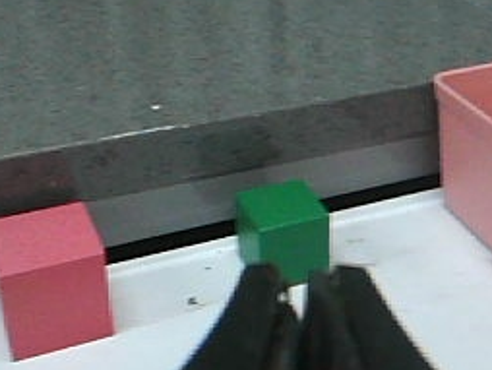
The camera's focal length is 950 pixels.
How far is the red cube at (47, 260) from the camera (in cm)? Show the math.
Real size ≈ 8.1 cm
Edge pixels: (35, 211), (69, 345)
Size in pixels = √((69 − 35)² + (345 − 211)²) = 138 px
Depth = focal length × real size / size in pixels = 950 × 8.1 / 138 = 55.8 cm
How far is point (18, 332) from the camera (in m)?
0.542
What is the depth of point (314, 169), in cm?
66.7
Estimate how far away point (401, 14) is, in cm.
79.9
